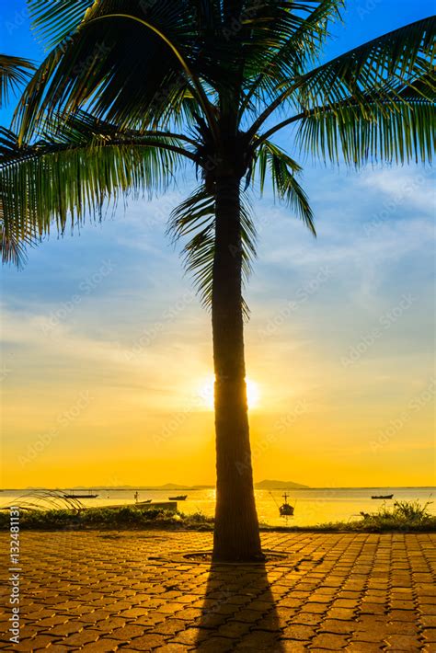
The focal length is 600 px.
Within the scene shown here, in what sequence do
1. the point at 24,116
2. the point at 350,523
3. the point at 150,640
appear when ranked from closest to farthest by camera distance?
1. the point at 150,640
2. the point at 24,116
3. the point at 350,523

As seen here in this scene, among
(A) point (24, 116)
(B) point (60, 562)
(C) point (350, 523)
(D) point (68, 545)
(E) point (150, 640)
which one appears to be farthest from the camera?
(C) point (350, 523)

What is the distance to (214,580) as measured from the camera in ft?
19.3

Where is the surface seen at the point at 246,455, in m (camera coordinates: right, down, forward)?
(0.37, 1.66, 7.66)

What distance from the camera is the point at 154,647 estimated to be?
3.68m

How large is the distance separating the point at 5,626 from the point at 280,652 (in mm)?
1949

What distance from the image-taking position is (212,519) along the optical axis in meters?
13.3

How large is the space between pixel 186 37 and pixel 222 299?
3.15m

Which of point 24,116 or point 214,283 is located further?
point 214,283

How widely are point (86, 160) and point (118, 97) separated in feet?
8.92

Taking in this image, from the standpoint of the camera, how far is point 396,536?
33.4 feet

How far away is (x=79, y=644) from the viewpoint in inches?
148

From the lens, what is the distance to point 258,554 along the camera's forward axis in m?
7.45

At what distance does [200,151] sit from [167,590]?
5.75 meters

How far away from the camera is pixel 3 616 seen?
4438 millimetres

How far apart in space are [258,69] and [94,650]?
7344mm

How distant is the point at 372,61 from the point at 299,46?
2020 millimetres

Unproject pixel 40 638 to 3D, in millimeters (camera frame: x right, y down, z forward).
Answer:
(-1152, 2031, 3889)

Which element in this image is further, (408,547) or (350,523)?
(350,523)

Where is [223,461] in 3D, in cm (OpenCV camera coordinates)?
(6, 172, 764)

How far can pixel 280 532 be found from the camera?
1143 centimetres

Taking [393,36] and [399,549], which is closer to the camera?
[393,36]

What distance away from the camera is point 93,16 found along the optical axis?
678 centimetres
